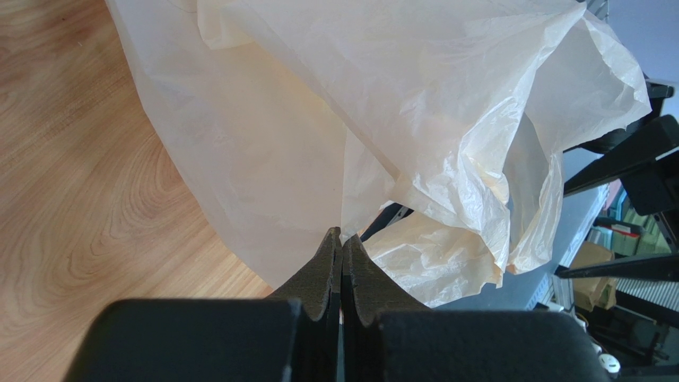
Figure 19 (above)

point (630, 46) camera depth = 64.8 cm
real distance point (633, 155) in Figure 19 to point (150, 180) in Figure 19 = 33.8 cm
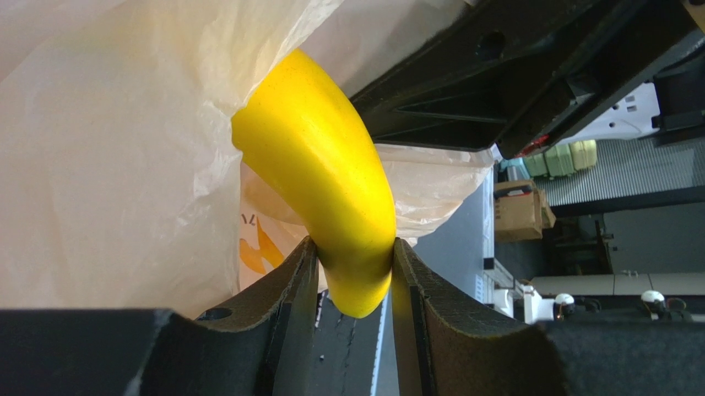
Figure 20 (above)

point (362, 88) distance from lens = 13.6 cm
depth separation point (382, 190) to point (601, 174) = 396.8 cm
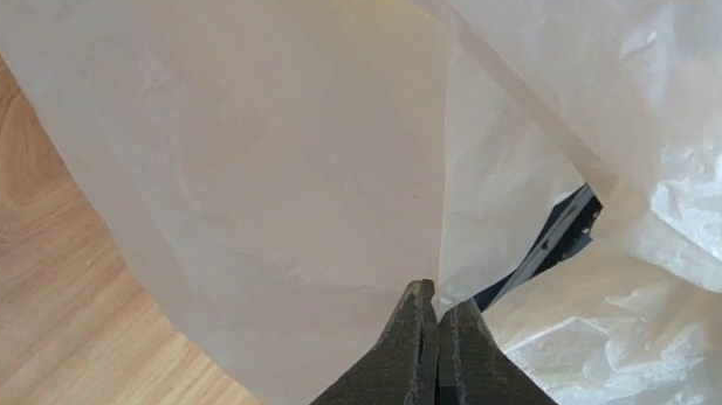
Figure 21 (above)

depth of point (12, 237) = 23.7 cm
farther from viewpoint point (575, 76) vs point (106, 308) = point (106, 308)
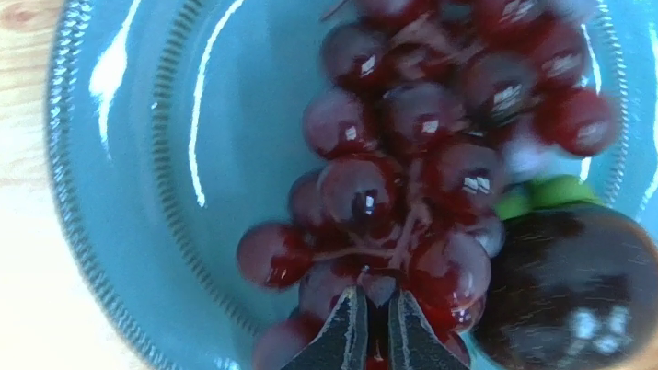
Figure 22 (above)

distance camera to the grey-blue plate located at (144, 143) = 18.1 cm
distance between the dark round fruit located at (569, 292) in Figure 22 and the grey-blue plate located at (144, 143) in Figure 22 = 13.1 cm
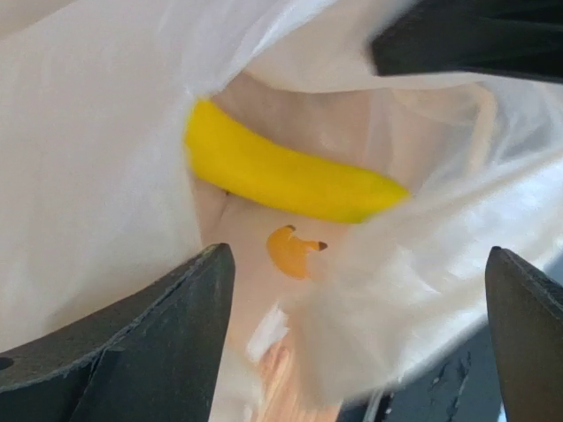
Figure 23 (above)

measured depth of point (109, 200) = 14.6 cm
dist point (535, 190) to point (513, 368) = 7.3 cm
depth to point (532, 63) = 16.1 cm
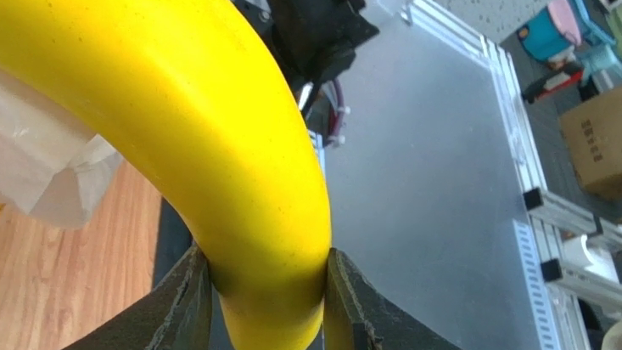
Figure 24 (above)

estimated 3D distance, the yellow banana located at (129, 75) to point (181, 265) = 5.2 cm
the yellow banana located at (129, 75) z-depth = 8.8 cm
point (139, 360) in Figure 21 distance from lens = 27.0 cm
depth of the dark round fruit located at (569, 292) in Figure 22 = 16.6 cm
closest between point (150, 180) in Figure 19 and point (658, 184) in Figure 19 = point (150, 180) in Figure 19
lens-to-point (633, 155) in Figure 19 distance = 25.0 cm
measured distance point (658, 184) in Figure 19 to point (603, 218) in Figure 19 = 80.5 cm
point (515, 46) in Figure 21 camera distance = 13.6 cm
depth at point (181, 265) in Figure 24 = 12.5 cm
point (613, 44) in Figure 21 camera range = 13.1 cm
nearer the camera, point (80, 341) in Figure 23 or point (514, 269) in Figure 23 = point (80, 341) in Figure 23
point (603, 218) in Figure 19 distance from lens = 92.0 cm
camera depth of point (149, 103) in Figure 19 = 20.7 cm
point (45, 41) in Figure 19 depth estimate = 17.4 cm
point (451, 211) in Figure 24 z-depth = 68.2 cm
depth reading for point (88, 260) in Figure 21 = 25.2 cm
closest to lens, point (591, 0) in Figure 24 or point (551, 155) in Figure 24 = point (551, 155) in Figure 24
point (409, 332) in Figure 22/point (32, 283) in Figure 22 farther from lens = point (32, 283) in Figure 22
